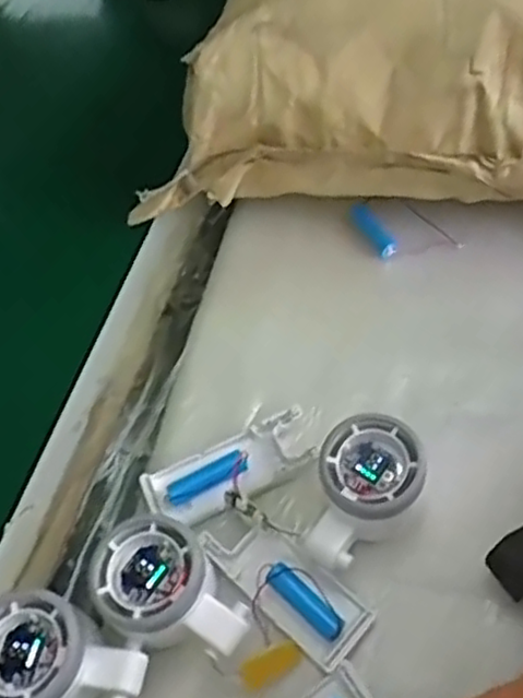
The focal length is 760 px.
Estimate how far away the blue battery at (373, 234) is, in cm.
55.3
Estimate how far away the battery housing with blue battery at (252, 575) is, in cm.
42.0
